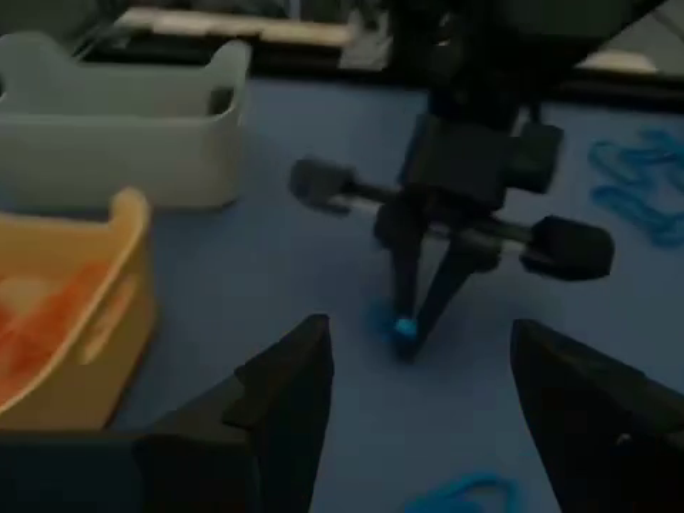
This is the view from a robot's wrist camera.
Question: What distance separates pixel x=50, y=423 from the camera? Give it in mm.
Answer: 201

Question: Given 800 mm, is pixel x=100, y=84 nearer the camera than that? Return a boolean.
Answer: True

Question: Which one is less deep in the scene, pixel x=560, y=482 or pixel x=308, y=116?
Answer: pixel x=560, y=482

